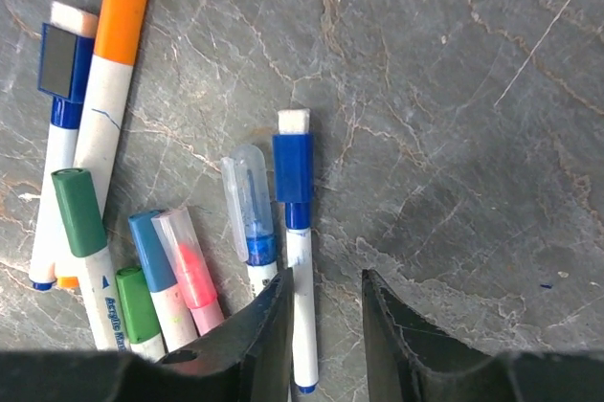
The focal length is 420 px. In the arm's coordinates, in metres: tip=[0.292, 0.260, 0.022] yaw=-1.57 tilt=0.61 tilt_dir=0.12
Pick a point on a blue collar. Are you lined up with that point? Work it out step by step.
Blue collar: pixel (298, 215)
Spot straight below the gripper: (331, 265)
Offset right in the picture ≈ -0.011 m
Offset up in the picture ≈ 0.022 m
Picture right, in the arm's axes = (cos(yaw), sin(yaw)) = (cos(-1.57), sin(-1.57)) = (0.001, -1.000)
Picture up, in the arm's axes = (-sin(yaw), cos(yaw)) = (1.000, 0.001)
Move = offset right · picture right + offset up · picture up = -0.011 · (0.001, -1.000) + 0.022 · (1.000, 0.001) = (0.022, 0.011) m
New position = tip + move = (0.292, 0.260) + (0.022, 0.011) = (0.314, 0.271) m
Distance to move = √(0.022² + 0.011²) = 0.025 m
Lined up (within 0.02 m)? 0.025 ≥ 0.02, so no
